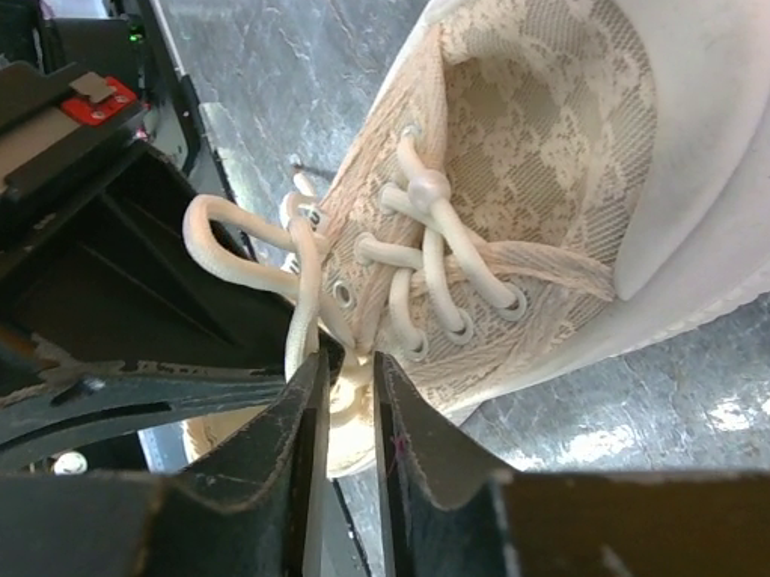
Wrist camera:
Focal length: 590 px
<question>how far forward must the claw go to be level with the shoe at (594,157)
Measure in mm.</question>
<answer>10 millimetres</answer>
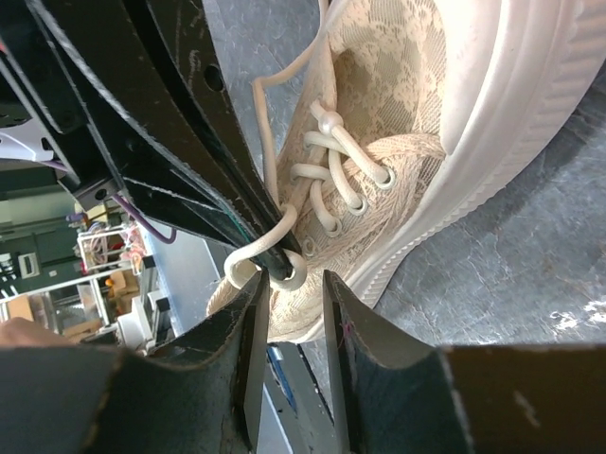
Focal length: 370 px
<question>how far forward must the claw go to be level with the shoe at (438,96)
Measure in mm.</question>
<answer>21 millimetres</answer>
